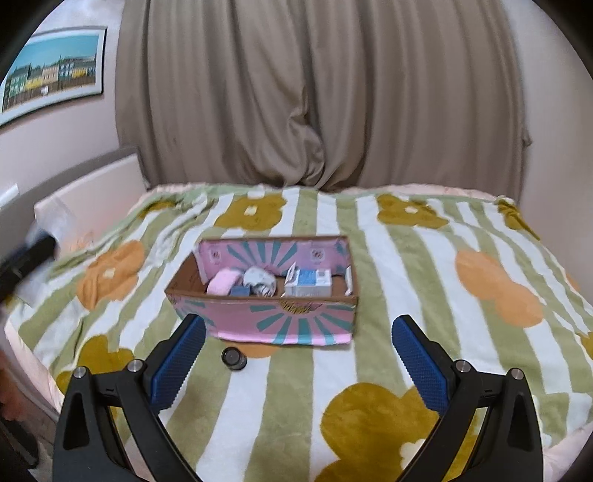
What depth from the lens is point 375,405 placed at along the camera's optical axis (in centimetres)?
25.1

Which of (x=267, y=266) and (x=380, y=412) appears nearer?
(x=380, y=412)

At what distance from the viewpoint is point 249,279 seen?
1.391ft

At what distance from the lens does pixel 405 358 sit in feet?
0.32

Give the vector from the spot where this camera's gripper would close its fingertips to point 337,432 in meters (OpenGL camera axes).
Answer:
(0.056, -0.190, -0.099)

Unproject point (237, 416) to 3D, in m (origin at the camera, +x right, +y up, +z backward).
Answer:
(-0.080, -0.222, -0.256)

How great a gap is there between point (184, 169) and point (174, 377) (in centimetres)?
118.3

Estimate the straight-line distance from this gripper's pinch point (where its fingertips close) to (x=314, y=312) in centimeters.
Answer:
17.6

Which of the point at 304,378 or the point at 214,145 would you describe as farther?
the point at 214,145

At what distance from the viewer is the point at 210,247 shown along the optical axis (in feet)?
1.46

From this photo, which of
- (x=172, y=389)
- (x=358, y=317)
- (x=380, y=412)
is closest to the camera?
(x=172, y=389)

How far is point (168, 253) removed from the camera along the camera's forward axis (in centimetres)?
60.0

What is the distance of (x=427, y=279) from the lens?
41.7cm

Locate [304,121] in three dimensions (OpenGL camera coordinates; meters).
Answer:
(0.044, 0.554, -0.796)

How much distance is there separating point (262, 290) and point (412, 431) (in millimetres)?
344

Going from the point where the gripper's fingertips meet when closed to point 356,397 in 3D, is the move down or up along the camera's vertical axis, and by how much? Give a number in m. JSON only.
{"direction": "down", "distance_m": 0.158}

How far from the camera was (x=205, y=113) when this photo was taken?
2.687ft

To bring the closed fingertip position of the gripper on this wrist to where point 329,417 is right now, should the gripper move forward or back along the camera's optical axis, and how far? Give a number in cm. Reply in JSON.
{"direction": "forward", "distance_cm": 12.0}

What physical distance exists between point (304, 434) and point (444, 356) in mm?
251

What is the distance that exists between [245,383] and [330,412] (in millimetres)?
134

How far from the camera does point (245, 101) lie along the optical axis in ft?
2.57

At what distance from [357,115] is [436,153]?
391mm

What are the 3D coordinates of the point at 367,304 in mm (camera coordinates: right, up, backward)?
(136, -84, -395)

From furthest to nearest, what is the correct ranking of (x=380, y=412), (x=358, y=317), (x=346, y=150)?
(x=346, y=150) > (x=358, y=317) > (x=380, y=412)

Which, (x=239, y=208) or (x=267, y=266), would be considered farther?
(x=239, y=208)

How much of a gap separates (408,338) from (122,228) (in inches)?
34.00

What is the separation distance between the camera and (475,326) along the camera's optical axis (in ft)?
1.01
